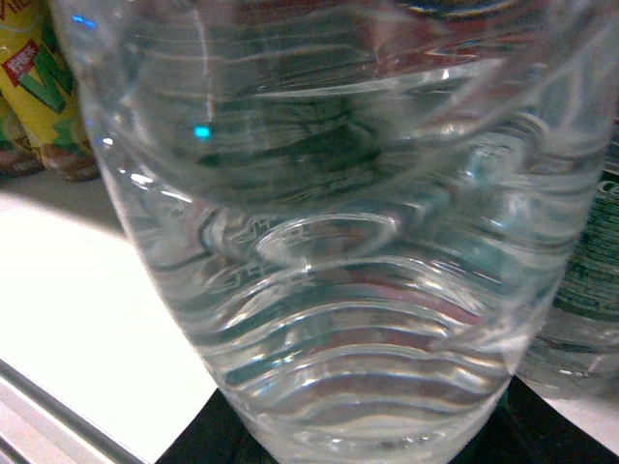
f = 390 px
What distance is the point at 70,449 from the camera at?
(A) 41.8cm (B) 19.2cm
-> (B)
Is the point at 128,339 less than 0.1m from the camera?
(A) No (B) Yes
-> (A)
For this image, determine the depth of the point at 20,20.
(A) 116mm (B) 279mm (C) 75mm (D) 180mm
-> (B)
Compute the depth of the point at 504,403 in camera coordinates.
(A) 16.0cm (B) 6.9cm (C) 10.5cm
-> (B)
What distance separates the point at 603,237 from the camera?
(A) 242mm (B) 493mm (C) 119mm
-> (C)
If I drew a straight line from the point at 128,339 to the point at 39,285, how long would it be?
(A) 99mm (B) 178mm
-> (A)
